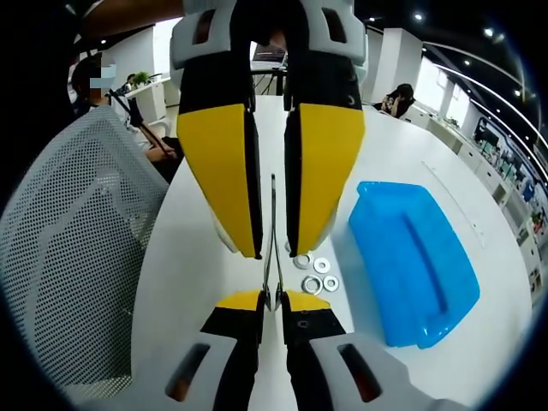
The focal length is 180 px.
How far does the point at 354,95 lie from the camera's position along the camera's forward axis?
0.043 metres

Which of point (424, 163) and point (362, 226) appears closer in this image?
point (362, 226)

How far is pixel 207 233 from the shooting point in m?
0.178

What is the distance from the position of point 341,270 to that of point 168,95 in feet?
14.052

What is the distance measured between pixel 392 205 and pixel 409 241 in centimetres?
5.3

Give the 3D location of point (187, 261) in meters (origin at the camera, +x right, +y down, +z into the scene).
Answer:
(-0.083, 0.050, 0.153)

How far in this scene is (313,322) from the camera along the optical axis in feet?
0.225

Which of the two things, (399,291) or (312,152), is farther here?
(399,291)

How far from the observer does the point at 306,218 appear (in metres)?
0.054

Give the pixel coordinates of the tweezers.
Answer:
[272,215]

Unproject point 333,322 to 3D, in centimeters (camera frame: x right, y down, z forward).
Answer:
(2.6, 5.1, 6.7)

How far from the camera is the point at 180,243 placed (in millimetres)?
166

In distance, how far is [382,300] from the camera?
5.00 inches

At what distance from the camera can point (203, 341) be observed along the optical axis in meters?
0.050

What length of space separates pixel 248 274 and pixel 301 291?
49 millimetres

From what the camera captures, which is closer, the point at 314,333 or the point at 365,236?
the point at 314,333

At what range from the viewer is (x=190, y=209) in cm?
19.8

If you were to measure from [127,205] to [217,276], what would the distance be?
14.7cm
